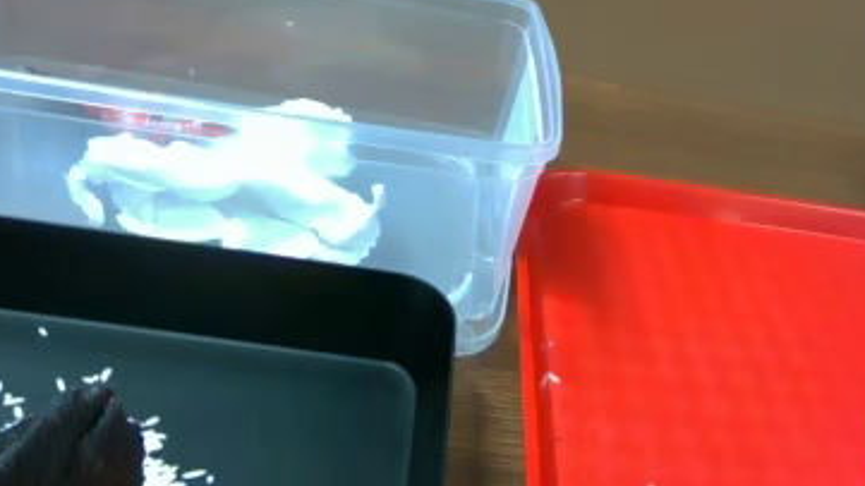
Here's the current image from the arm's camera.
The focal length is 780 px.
<question>Looking at the image, does the black tray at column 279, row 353 sit to the right of the end effector? (Y/N)</question>
<answer>N</answer>
<question>I need the approach-axis distance from the fingertips to the black tray. Give it in m. Roughly is fine.</question>
<answer>0.18 m</answer>
